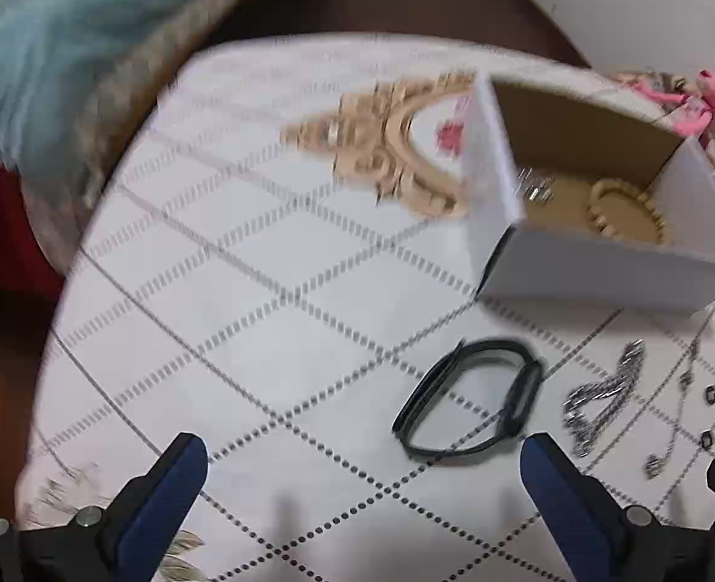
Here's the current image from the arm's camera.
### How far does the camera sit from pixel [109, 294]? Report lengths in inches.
8.4 in

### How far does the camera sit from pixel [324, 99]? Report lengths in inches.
11.5 in

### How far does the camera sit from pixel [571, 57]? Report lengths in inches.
44.5 in

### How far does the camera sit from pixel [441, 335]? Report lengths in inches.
7.7 in

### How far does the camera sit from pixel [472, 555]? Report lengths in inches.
5.7 in

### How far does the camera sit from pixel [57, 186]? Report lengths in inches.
12.0 in

